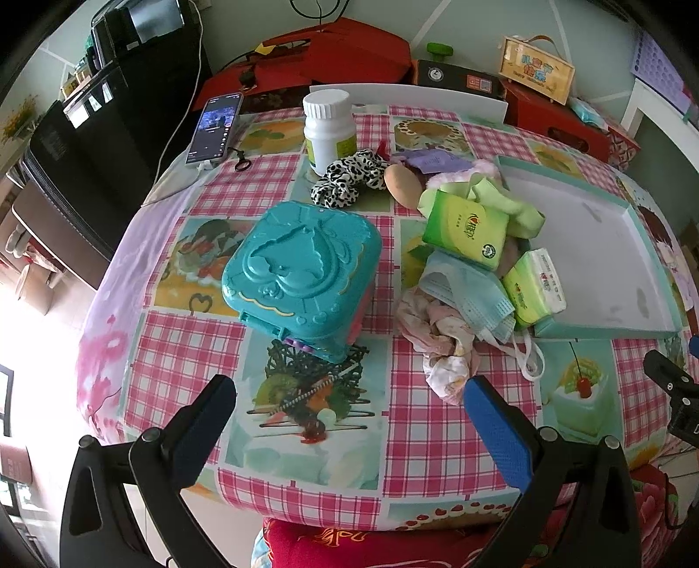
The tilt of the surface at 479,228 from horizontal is 26 degrees.
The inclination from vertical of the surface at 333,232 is 83 degrees.
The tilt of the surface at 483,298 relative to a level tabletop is 14 degrees.
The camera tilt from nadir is 30 degrees.
